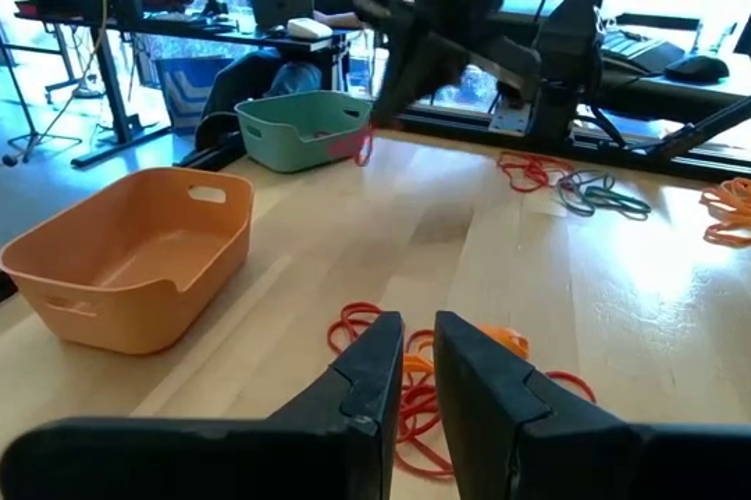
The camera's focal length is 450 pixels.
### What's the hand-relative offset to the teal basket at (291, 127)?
10.0 centimetres to the left / 1.9 centimetres up / 39.9 centimetres forward.

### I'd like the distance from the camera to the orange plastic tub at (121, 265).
Approximately 33.6 centimetres.

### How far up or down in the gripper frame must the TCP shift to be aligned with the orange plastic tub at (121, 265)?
6.7 centimetres down.

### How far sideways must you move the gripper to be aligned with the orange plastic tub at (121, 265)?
20.0 centimetres to the left.

